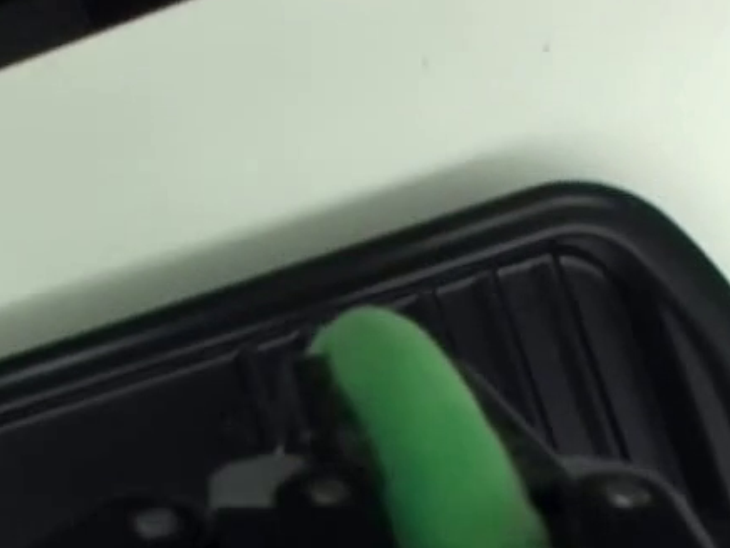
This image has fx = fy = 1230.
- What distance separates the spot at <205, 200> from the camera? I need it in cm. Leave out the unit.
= 36
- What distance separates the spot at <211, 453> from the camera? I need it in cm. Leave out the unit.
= 35
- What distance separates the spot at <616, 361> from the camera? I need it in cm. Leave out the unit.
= 35
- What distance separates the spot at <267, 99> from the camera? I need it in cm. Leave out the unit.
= 36
